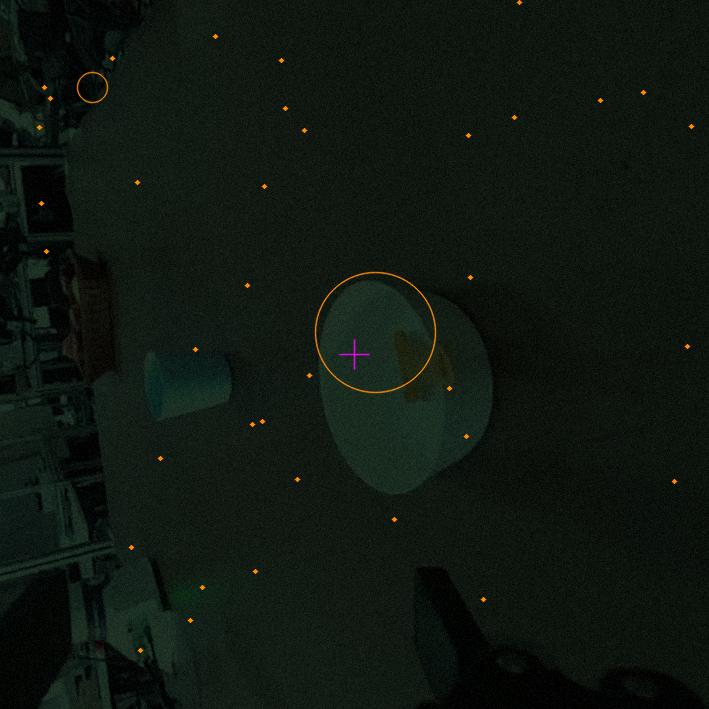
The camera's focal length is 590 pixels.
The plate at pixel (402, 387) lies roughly 8.5in from the fingertips.
